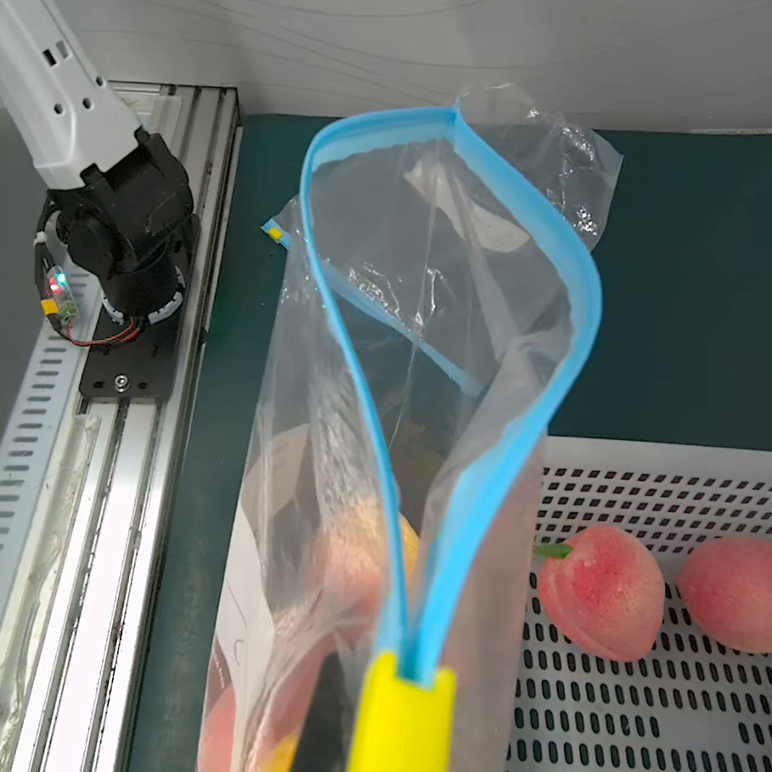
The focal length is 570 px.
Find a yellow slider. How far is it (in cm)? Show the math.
Location: (399, 746)
Opposite edges: (354, 740), (449, 758)
Size in the image = √((449 − 354)² + (758 − 740)²) = 97 px
Physical size ≈ 1.2 cm
Depth = focal length × physical size ÷ size in the image = 570 × 1.2 ÷ 97 = 7.1 cm
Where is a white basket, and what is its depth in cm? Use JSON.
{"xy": [749, 464], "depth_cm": 34.8}
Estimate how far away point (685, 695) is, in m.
0.377
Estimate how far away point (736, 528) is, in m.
0.382
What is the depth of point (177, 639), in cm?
38.2
